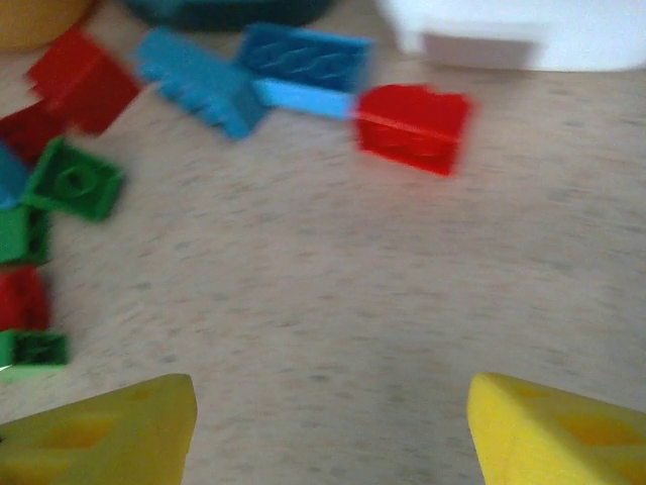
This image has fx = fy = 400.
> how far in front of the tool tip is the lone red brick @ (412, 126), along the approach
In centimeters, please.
9.3
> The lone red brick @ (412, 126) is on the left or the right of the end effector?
right
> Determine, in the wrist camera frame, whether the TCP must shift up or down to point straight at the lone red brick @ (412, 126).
up
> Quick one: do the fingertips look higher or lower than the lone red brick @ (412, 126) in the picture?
lower
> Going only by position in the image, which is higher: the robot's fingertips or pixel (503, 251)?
pixel (503, 251)
